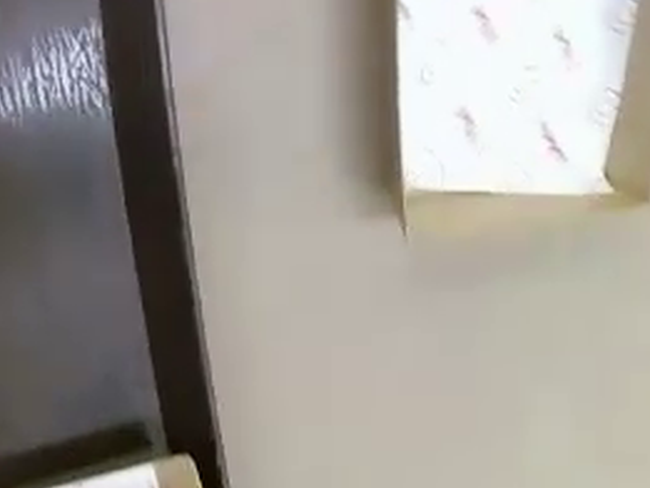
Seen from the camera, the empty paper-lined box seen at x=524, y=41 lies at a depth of 388 mm.
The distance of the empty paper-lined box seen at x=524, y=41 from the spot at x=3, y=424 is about 273 mm.
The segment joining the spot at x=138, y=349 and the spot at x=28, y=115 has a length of 100 mm.
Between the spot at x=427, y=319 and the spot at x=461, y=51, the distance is 123 mm.
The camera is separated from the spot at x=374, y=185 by 380 mm.
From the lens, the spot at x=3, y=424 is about 337 mm away.
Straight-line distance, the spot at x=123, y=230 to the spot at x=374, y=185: 109 mm.
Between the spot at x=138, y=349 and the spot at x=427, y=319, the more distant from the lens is the spot at x=427, y=319.
